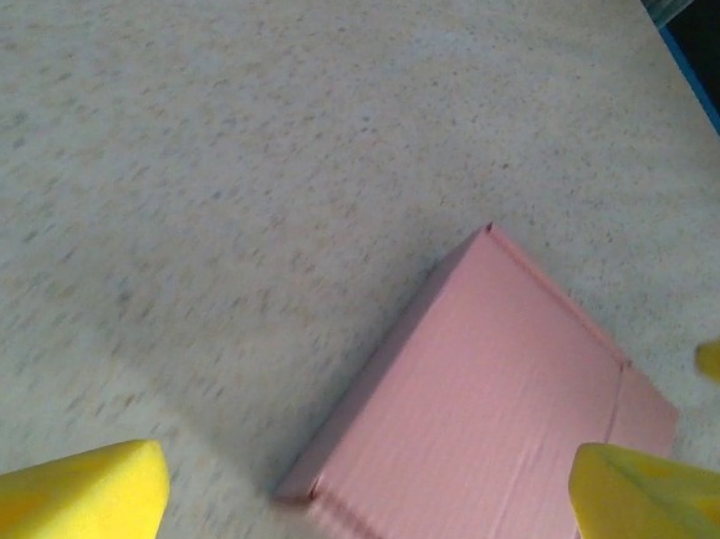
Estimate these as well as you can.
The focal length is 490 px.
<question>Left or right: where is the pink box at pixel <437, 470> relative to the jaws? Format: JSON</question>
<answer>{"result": "right"}</answer>
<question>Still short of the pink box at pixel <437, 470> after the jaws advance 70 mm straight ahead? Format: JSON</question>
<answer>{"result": false}</answer>
